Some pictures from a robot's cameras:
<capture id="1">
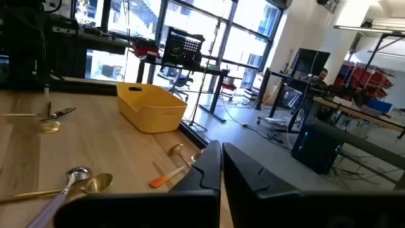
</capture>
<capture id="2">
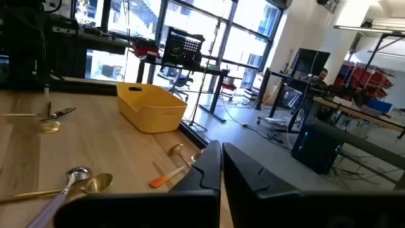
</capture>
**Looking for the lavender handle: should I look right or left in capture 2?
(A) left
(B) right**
A

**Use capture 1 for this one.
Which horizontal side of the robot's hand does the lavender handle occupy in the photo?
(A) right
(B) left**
B

